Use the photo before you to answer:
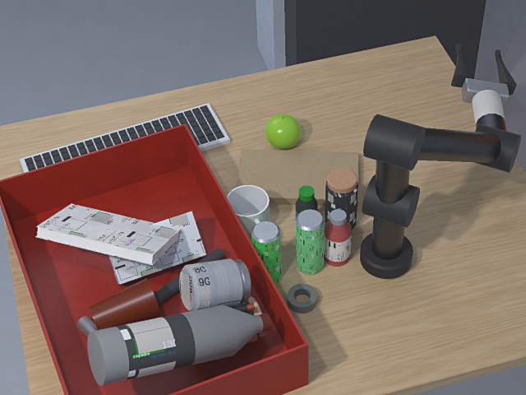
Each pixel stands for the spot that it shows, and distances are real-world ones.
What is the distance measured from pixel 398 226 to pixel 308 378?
0.33 metres

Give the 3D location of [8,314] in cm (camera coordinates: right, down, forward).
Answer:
(-76.7, 35.3, 310.4)

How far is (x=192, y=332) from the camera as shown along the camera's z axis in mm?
1689

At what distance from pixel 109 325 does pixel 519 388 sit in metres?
1.46

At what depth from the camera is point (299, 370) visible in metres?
1.77

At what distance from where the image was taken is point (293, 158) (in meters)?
2.17

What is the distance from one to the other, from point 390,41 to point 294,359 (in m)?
1.68

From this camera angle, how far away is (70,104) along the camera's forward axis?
375.2cm

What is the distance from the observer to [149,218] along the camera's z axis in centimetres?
208.7

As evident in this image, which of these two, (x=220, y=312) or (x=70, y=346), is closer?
(x=220, y=312)

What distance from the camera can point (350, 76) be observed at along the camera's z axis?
7.787ft

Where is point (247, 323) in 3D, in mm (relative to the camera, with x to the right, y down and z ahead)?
(-26, 214, 1748)

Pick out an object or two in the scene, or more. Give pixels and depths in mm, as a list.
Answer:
- jar (342,194): 1963 mm
- box (292,172): 2139 mm

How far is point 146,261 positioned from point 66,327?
0.705 feet

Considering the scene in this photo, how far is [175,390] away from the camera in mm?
1806

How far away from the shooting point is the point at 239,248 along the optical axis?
196.9cm

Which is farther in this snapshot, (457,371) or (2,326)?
(2,326)

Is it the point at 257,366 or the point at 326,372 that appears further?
the point at 326,372
